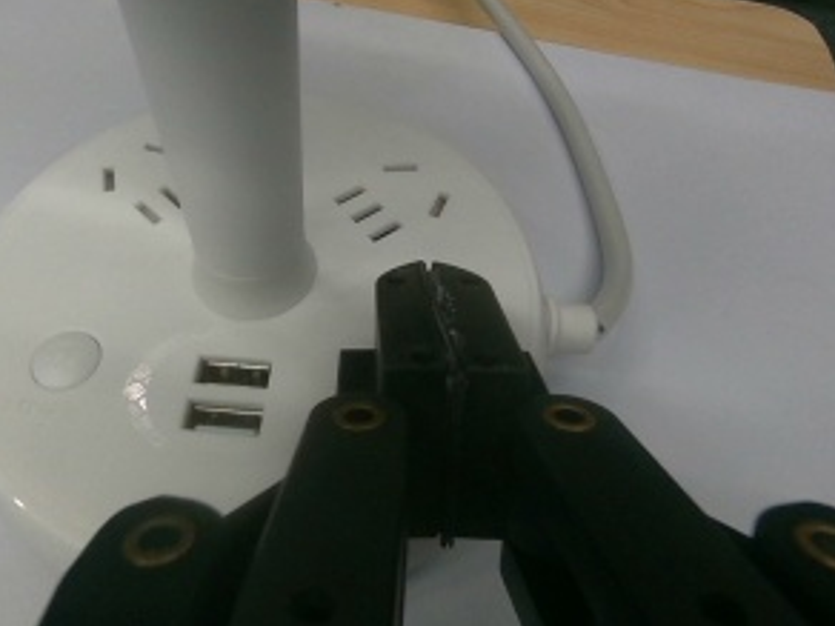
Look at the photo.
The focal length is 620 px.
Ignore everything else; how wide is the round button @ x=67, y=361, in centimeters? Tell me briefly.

The breadth of the round button @ x=67, y=361 is about 1.3cm.

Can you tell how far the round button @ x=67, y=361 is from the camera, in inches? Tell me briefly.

The camera sees the round button @ x=67, y=361 at a depth of 4.5in.

